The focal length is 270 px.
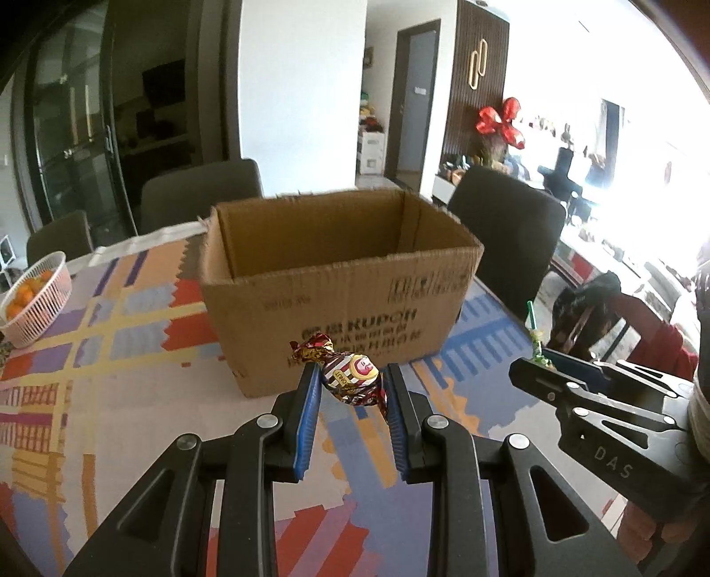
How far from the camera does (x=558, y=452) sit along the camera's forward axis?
208mm

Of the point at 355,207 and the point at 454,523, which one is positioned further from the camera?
the point at 355,207

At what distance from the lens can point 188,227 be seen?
548mm

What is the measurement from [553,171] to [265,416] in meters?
4.122

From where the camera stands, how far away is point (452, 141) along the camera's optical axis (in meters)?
2.124

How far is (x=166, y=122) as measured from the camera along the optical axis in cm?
215.1

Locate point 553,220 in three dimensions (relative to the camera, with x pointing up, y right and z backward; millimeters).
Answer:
(215, 531, -551)

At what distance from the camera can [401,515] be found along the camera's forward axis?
18.0 cm

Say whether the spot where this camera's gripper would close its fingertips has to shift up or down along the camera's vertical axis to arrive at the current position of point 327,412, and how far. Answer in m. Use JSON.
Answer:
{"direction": "down", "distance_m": 0.075}

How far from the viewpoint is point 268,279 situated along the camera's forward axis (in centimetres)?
17.0

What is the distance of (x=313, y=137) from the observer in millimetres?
1183

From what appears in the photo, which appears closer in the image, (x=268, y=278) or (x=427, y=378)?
(x=268, y=278)

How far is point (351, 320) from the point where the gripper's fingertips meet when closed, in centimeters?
9.1

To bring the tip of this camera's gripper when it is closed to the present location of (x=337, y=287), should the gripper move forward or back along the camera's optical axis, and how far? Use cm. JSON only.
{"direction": "forward", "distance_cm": 6.1}

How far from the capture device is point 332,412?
25.7 cm

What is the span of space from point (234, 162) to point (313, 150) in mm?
713

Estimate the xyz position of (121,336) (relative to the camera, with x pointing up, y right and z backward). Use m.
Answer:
(-0.051, -0.341, -0.296)

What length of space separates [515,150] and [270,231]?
3342mm

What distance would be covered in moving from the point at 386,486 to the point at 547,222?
71.5 cm

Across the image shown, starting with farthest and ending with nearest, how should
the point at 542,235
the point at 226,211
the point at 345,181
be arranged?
the point at 345,181, the point at 542,235, the point at 226,211

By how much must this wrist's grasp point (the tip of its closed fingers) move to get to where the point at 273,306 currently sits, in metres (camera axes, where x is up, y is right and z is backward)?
(0.031, -0.054, -0.055)

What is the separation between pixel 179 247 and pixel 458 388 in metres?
0.563

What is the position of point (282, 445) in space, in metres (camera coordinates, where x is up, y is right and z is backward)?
(-0.043, -0.021, -0.073)

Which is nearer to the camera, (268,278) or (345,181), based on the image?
(268,278)

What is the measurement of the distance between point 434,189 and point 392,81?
1681 millimetres

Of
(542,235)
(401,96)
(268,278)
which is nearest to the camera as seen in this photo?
(268,278)

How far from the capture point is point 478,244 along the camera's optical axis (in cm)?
22.4
